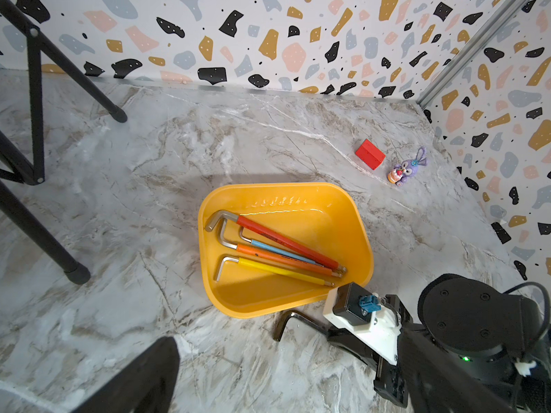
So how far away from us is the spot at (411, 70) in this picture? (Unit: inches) About 24.7 in from the camera.
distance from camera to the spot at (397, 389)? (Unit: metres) Approximately 0.232 m.
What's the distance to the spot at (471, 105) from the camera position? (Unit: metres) Looks like 0.625 m.
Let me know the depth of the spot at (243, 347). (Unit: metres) The camera is 0.298 m from the spot at (243, 347).
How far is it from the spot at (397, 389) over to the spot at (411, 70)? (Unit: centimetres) About 70.6 cm.
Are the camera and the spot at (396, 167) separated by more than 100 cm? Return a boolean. False
